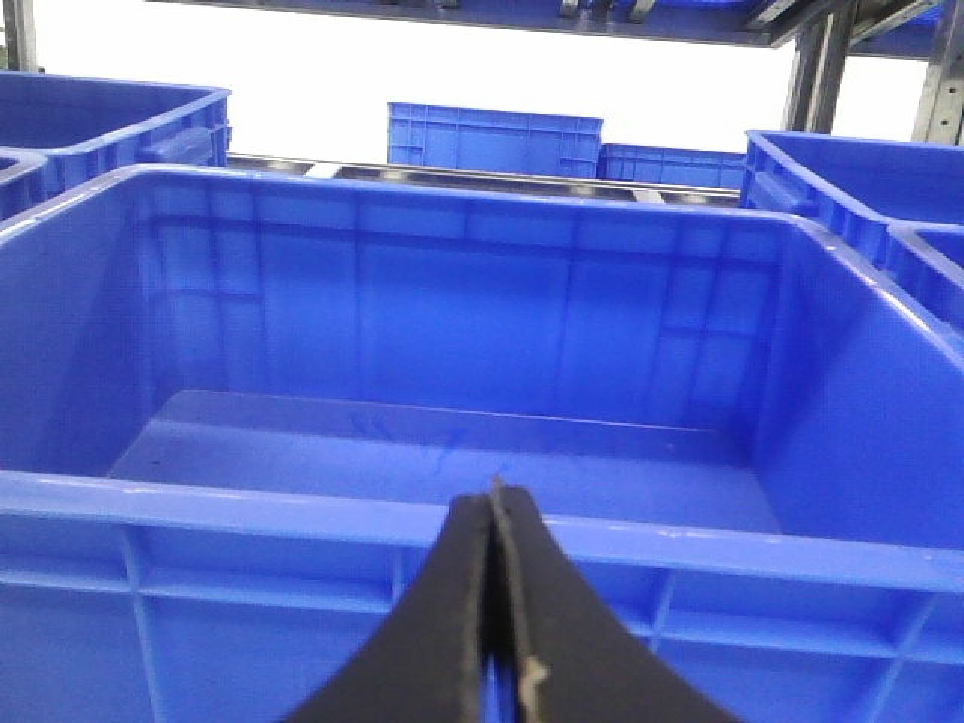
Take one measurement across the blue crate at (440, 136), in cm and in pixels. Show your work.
Actual size ≈ 39.5 cm
Edges: (388, 132), (598, 149)
Apparent size = √((598 - 388)² + (149 - 132)²) = 211 px
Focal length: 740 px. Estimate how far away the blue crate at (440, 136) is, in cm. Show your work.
Depth = focal length · actual size / apparent size = 740 · 39.5 / 211 = 138.5 cm
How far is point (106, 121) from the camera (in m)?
0.76
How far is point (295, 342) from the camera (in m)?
0.50
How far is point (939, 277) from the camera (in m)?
0.39
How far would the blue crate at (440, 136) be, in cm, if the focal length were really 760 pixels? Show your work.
Depth = focal length · actual size / apparent size = 760 · 39.5 / 211 = 142.3 cm
